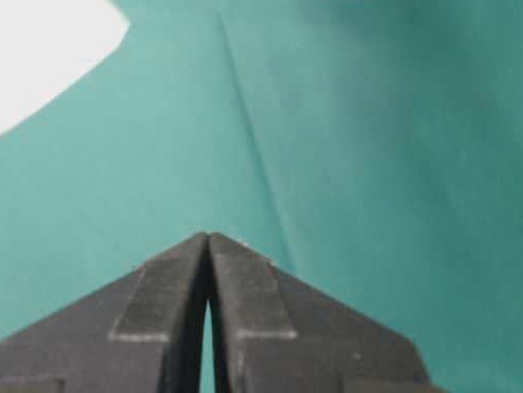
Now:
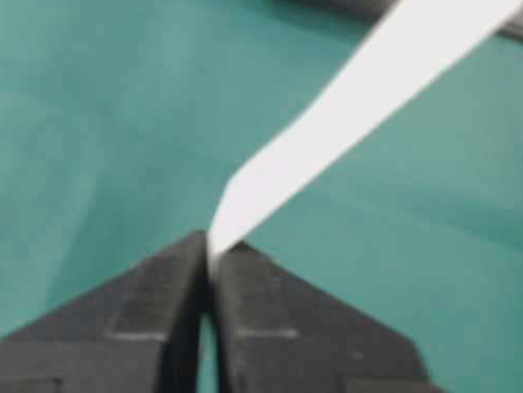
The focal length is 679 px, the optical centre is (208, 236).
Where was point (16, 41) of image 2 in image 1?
out of view
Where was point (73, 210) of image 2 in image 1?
out of view
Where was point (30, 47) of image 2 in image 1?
out of view
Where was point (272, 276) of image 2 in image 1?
on the gripper
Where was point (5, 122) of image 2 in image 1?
out of view
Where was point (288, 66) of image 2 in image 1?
out of view
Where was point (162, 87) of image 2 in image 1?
out of view
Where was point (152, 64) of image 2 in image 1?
out of view
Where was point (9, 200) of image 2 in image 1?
out of view
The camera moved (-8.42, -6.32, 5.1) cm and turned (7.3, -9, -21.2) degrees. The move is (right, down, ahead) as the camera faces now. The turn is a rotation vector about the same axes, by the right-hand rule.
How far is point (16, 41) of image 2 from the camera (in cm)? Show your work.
Match in image 1: out of view, so can't triangulate
Estimated depth ≈ 36.5 cm
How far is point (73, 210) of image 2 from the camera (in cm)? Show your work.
Match in image 1: out of view, so can't triangulate
Estimated depth ≈ 30.0 cm
